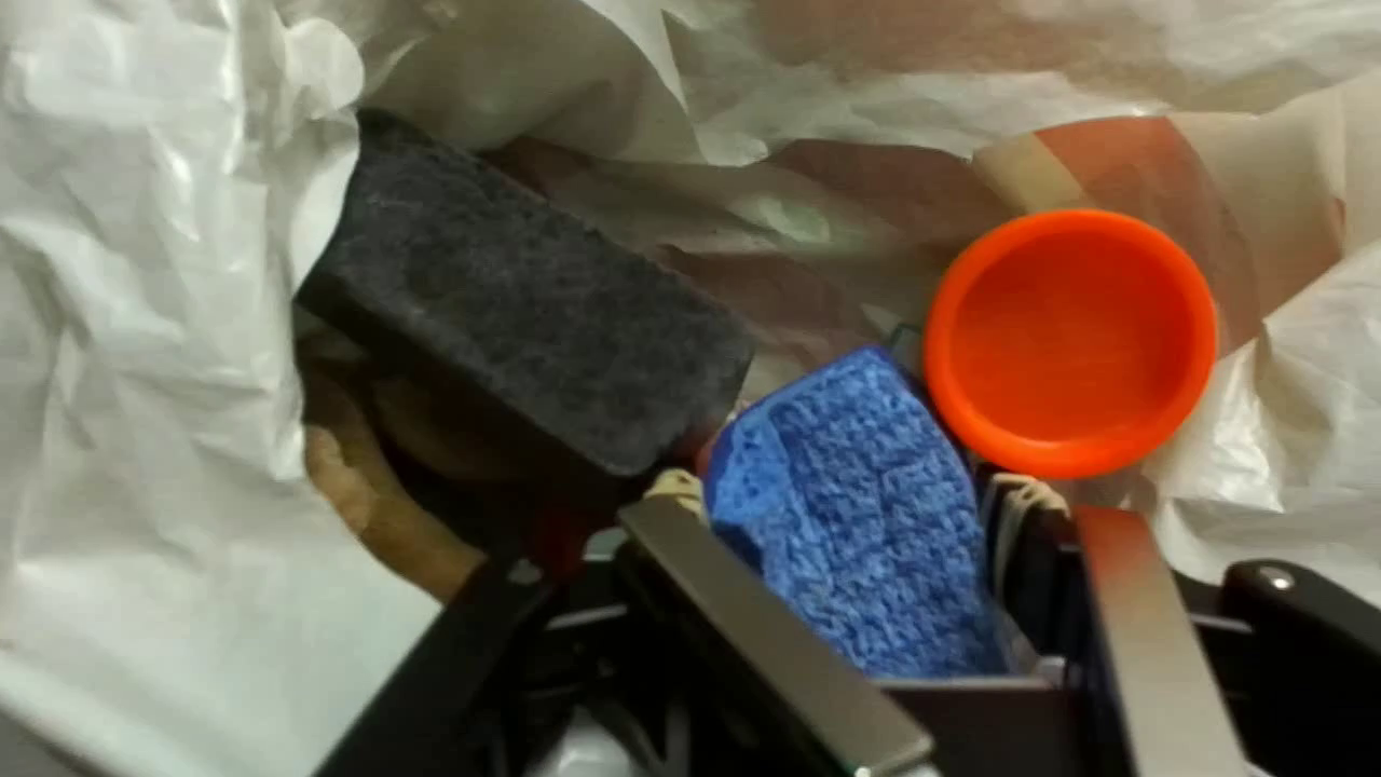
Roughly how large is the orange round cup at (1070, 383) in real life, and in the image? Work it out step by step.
Real size: about 5.1 cm
Edges: (1070, 210), (1070, 479)
Size in the image = 479 - 210 = 269 px
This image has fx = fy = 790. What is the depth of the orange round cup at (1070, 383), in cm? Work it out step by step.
Depth = focal length * real size / size in the image = 790 * 5.1 / 269 = 15.0 cm
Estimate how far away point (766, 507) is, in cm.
14.8
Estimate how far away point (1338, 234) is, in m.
0.181
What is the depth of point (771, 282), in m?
0.217
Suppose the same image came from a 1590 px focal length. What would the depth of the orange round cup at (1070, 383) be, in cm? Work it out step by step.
Depth = focal length * real size / size in the image = 1590 * 5.1 / 269 = 30.1 cm
